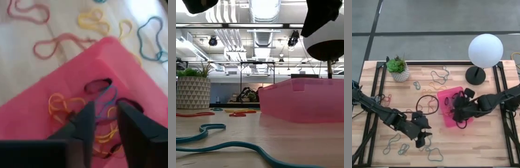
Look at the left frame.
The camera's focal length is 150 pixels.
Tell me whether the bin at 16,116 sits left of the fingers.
yes
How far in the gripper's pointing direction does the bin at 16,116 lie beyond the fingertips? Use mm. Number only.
125
